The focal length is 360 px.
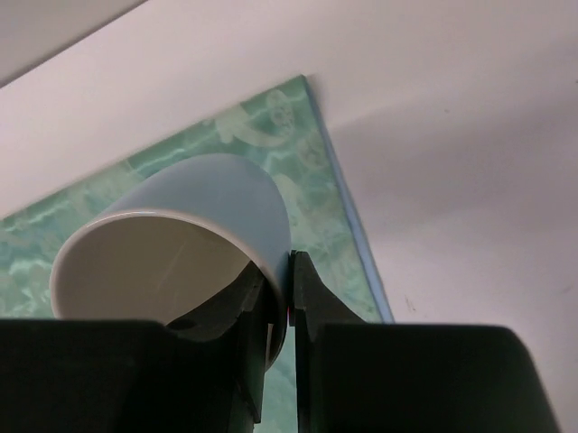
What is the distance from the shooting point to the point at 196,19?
0.338 metres

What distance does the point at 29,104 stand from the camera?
398mm

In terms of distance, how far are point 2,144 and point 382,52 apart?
43.9 centimetres

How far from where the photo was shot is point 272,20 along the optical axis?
32.0 centimetres

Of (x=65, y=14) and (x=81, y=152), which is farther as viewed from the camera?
(x=81, y=152)

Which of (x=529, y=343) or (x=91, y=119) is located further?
(x=91, y=119)

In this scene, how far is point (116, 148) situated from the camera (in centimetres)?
37.3

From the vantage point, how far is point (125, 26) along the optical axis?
0.358 m

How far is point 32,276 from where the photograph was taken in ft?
1.371

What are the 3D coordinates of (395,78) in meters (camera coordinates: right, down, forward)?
(0.083, -0.115, 0.299)

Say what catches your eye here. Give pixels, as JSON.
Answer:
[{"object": "cup", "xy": [181, 225]}]

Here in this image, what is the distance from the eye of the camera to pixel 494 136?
0.934ft

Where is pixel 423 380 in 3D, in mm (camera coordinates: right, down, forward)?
(11, 14, 30)

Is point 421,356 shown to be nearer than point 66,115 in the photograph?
Yes

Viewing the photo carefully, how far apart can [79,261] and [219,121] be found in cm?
24.0

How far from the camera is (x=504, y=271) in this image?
11.49 inches

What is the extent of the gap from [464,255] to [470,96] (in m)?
0.132

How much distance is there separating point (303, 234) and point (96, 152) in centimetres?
24.5
